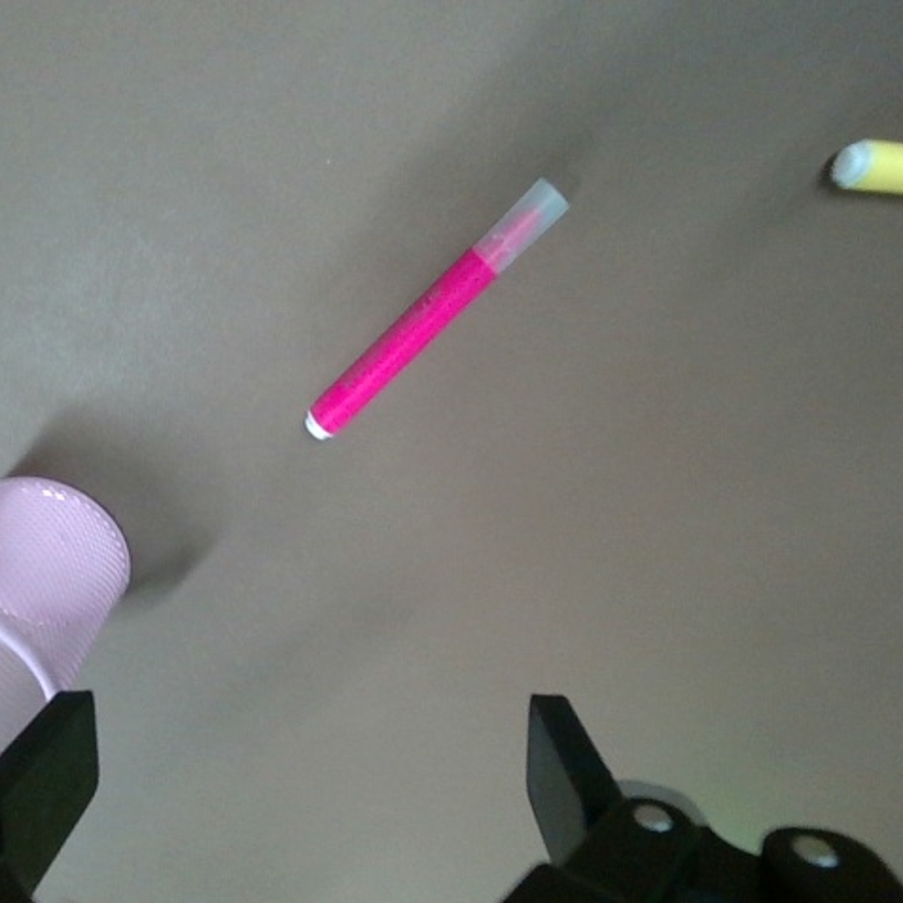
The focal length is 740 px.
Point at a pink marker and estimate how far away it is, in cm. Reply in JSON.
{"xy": [538, 207], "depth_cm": 27.2}
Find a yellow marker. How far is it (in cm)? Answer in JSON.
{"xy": [875, 165], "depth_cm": 26.0}
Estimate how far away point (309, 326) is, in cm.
30.0
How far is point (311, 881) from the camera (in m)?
0.444
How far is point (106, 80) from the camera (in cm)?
26.3
